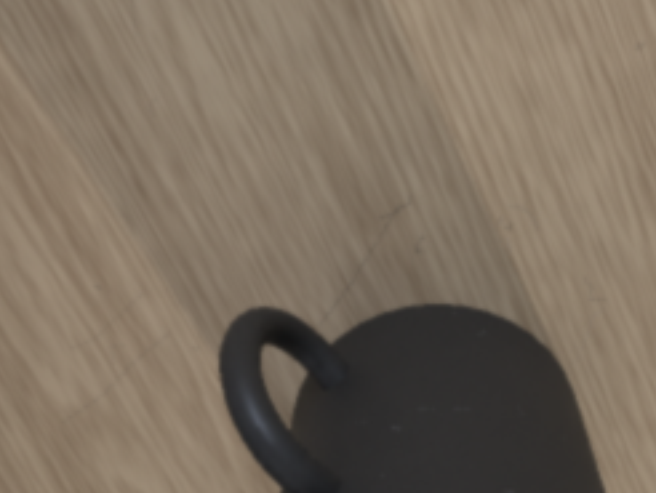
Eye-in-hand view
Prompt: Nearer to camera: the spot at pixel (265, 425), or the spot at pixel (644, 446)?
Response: The spot at pixel (265, 425) is in front.

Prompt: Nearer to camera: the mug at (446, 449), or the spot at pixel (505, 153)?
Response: The mug at (446, 449) is in front.

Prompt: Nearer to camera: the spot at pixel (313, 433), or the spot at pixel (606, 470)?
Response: The spot at pixel (313, 433) is in front.

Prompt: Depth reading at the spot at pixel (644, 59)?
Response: I'd estimate 30.6 centimetres.

